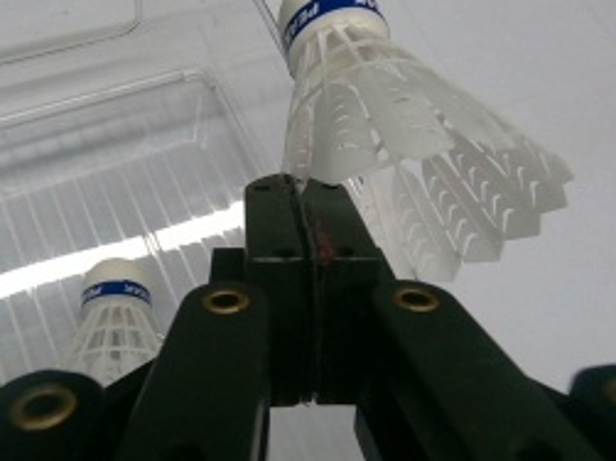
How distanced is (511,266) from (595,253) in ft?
0.162

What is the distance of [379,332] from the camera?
78mm

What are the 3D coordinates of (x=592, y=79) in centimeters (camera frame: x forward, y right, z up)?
(33.0, 16.6, 8.8)

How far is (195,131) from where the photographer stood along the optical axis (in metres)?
0.252

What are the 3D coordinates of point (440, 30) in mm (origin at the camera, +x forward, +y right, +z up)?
(317, 75, 115)

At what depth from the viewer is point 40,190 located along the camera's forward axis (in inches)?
8.71

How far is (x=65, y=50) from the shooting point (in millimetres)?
252

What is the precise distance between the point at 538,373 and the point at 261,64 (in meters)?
0.200

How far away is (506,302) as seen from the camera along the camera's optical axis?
25.6 cm

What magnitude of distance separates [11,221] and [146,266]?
2.34 inches

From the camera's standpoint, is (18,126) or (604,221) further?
(604,221)

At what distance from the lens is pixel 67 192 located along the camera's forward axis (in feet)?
0.734

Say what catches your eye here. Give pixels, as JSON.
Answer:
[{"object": "white shuttlecock", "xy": [393, 116]}]

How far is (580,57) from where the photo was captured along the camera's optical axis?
33.5 centimetres

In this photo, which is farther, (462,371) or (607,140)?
(607,140)

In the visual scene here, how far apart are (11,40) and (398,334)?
256 millimetres

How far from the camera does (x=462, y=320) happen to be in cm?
7.7

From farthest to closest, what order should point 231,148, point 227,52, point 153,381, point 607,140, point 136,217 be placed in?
1. point 607,140
2. point 227,52
3. point 231,148
4. point 136,217
5. point 153,381
